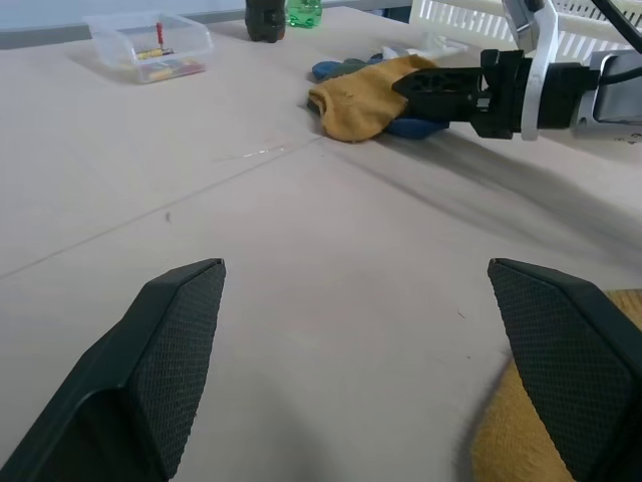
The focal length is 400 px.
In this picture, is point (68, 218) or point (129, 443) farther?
point (68, 218)

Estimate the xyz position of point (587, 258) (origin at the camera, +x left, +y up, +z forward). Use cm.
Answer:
(-16.2, -1.0, 23.8)

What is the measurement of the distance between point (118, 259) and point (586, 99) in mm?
297

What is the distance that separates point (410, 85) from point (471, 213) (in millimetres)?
132

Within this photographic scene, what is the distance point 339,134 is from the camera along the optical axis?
1.100 ft

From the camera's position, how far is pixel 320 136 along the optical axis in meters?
0.34

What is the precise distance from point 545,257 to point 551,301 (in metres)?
0.18

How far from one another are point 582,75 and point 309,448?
0.889 ft

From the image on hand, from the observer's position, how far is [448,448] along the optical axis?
0.466 feet

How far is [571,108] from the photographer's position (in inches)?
10.21

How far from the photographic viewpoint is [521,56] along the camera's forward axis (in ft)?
0.89

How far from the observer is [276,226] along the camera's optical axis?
0.24 meters

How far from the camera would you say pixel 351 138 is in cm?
33.4

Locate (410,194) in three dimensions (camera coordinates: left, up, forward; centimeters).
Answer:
(-6.3, 3.4, 27.9)

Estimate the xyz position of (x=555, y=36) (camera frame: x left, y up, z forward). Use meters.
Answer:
(-0.153, 0.135, 0.255)

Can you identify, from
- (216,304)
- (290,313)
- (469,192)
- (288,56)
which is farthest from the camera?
(288,56)

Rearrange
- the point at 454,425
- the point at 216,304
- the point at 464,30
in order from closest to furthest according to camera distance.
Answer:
the point at 216,304
the point at 454,425
the point at 464,30

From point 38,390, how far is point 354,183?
214mm

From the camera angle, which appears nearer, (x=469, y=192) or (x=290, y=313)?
(x=290, y=313)

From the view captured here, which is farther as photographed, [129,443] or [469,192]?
[469,192]

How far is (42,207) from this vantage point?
23.4cm

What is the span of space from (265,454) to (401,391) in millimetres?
58

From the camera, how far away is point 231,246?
0.22 meters
